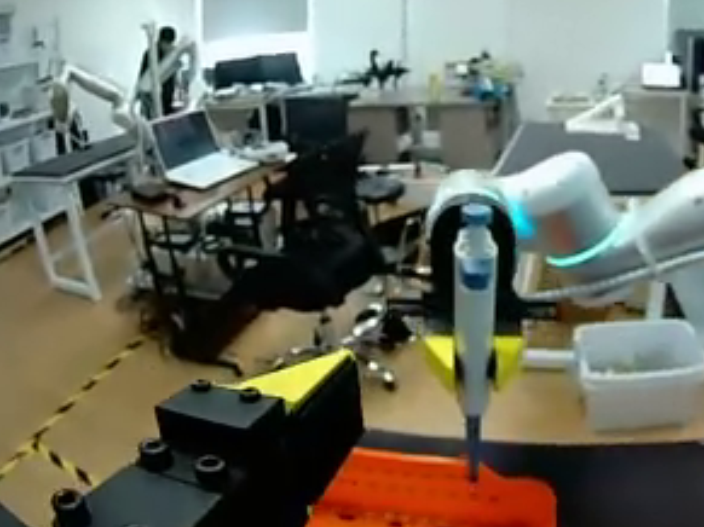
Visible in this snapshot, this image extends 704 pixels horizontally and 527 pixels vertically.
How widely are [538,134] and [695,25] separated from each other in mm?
3213

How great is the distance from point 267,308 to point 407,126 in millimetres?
2556

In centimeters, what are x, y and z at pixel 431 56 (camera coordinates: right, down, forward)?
(72.0, -202.4, 473.8)

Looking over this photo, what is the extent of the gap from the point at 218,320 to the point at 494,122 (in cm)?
239.1

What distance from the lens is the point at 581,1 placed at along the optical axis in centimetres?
397.2

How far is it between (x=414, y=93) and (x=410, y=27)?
106.2 centimetres

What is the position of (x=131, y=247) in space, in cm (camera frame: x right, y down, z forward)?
(-164.9, -4.2, 355.4)

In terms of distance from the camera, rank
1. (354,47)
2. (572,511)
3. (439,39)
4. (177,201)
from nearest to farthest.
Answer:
1. (572,511)
2. (177,201)
3. (439,39)
4. (354,47)

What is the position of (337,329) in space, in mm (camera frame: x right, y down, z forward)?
(-76, 303, 2369)

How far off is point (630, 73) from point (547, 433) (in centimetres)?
396.7

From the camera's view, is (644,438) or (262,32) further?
(262,32)

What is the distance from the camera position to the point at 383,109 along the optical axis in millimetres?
3825

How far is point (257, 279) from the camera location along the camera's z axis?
5.740 feet

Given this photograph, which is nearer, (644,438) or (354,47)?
(644,438)

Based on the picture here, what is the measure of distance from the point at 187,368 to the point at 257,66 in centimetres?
414.8

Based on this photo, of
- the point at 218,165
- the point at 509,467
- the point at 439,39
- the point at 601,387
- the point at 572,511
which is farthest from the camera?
the point at 439,39

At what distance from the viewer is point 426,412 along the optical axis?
70.80 inches

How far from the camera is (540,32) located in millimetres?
4236

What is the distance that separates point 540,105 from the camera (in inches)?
177.07

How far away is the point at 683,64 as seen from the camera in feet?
12.45

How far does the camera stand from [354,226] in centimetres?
191.6

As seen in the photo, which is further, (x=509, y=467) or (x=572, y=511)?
(x=509, y=467)

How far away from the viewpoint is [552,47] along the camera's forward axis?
4.25 metres
